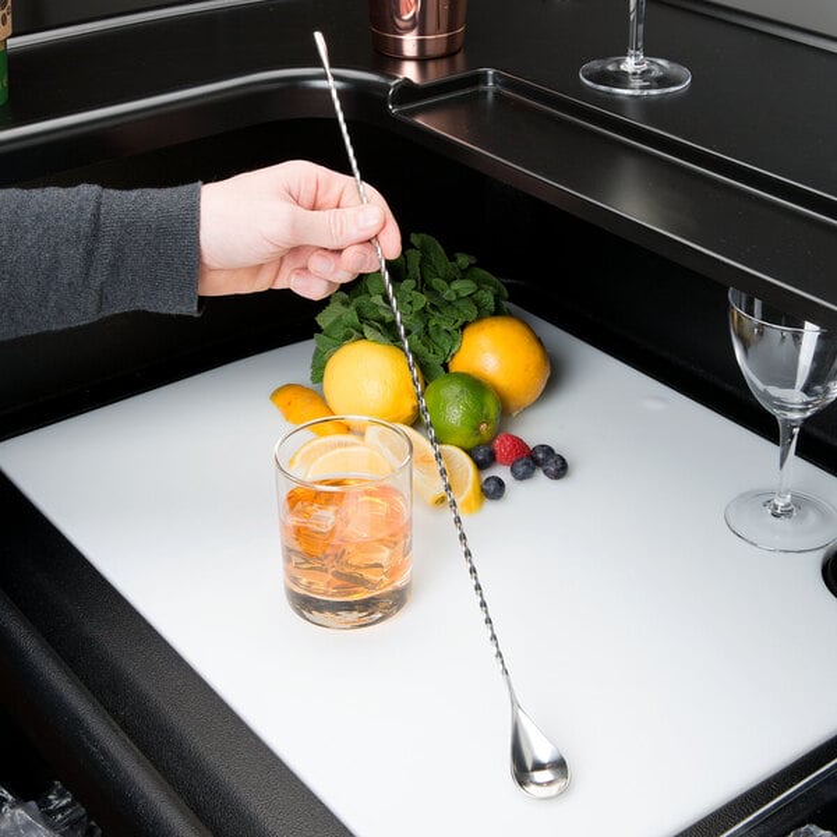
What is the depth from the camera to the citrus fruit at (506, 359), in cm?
131.4
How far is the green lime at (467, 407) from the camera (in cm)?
126.3
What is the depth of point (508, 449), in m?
1.266
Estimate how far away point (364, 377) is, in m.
1.283
